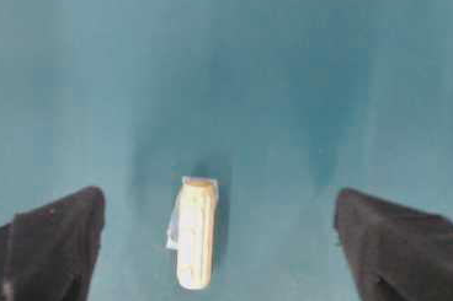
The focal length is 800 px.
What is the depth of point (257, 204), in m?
0.158
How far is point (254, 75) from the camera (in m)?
0.152
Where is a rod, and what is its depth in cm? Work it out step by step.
Position in the image: (196, 232)
Opposite edges: (187, 288), (195, 177)
Size in the image = sqrt((195 - 187)^2 + (288 - 177)^2) = 111 px
Physical size ≈ 2.2 cm
Depth = focal length * physical size / size in the image = 800 * 2.2 / 111 = 15.9 cm
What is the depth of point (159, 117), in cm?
15.4
